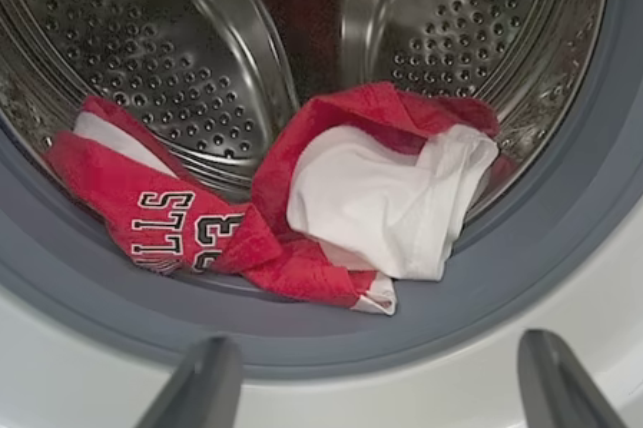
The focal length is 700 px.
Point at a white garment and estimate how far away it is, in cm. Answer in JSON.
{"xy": [378, 202], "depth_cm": 38.7}
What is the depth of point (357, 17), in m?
0.60
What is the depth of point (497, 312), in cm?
34.9
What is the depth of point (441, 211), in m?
0.37
